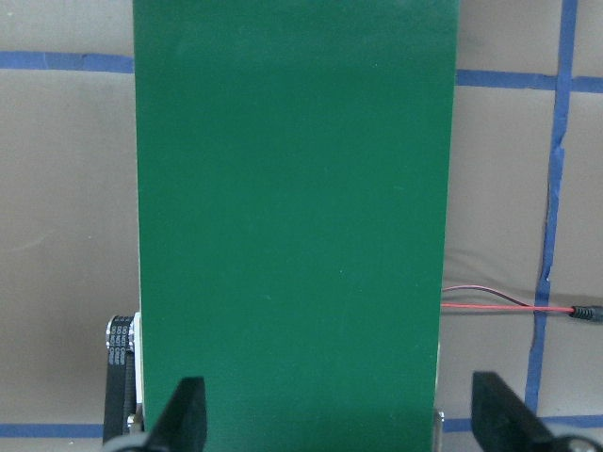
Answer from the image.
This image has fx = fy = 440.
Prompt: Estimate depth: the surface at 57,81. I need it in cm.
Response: approx. 26.1 centimeters

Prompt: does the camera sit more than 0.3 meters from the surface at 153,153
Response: nope

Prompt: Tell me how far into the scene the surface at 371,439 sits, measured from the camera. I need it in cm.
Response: approx. 22.5 centimeters

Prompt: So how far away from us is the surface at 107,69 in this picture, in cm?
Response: approx. 26.2 centimeters

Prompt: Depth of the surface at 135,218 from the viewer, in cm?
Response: approx. 27.4 centimeters

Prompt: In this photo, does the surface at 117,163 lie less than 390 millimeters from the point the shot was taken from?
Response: yep

